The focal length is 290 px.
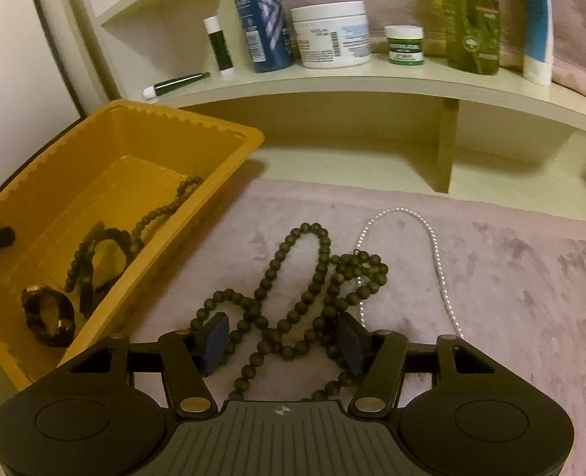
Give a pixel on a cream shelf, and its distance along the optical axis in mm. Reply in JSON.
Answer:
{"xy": [363, 84], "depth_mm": 191}

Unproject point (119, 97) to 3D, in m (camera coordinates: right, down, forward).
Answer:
(-0.293, -0.243, 0.404)

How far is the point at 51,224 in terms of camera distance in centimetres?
24.4

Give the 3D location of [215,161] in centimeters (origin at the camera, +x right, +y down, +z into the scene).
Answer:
(-7.2, -7.3, 26.9)

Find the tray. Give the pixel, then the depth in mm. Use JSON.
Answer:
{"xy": [203, 128], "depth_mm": 255}

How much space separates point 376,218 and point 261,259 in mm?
89

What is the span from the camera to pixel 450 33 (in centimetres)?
16.6

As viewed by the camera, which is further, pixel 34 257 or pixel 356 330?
pixel 34 257

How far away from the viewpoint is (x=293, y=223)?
0.751 ft

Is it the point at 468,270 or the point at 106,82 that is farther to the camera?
the point at 106,82

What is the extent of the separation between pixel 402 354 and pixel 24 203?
0.334 metres

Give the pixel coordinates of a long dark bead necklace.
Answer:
(324,242)

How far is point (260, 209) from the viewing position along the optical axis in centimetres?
24.9

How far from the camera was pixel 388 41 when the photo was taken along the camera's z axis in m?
0.196

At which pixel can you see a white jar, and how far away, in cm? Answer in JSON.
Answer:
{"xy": [331, 34], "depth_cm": 19.0}

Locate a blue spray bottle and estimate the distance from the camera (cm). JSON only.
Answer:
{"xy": [261, 20], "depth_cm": 20.7}

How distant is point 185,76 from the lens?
0.983ft

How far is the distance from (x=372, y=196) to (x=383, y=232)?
0.043 metres

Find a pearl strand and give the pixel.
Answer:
(438, 259)

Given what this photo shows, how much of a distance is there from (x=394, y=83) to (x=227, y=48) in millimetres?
205

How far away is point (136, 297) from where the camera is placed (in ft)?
0.622

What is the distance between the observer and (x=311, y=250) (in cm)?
20.5

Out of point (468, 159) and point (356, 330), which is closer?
point (356, 330)
